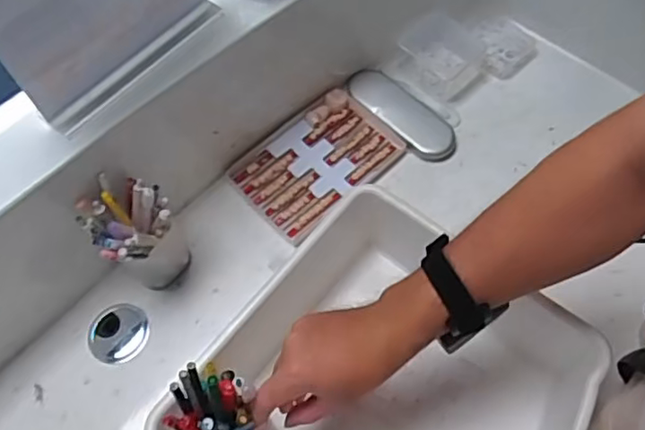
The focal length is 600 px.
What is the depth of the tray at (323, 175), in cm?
77.4
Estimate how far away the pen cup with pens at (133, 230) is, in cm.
65.4
